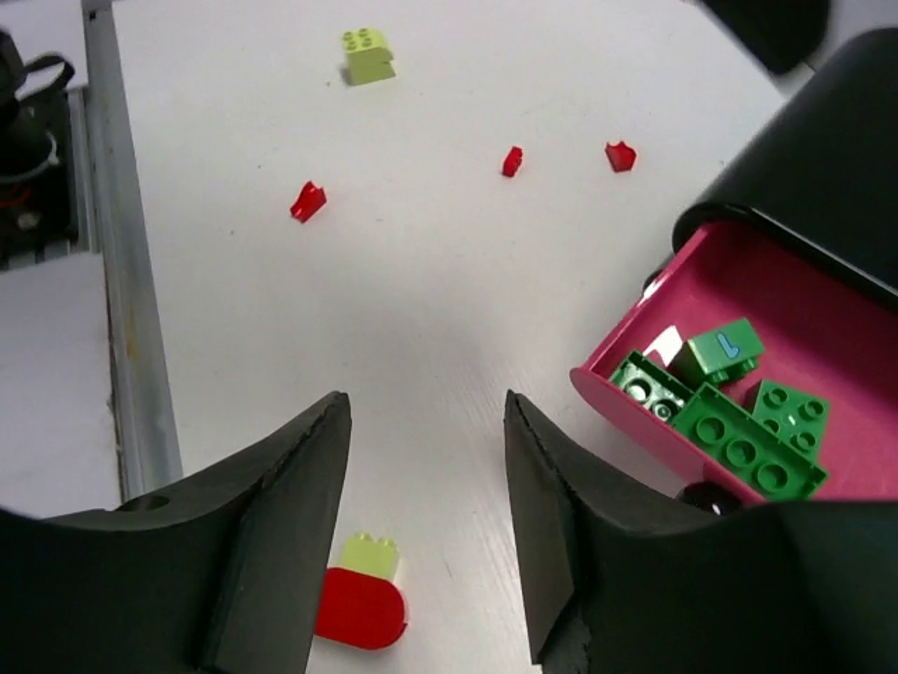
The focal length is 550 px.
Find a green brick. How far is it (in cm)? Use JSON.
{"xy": [719, 427], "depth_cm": 25.7}
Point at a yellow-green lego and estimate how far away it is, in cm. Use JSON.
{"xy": [366, 555], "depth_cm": 33.8}
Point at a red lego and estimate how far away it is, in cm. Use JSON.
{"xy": [313, 197], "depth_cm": 49.7}
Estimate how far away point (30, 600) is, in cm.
4.1
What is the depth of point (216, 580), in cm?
6.5
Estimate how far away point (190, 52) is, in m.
0.618
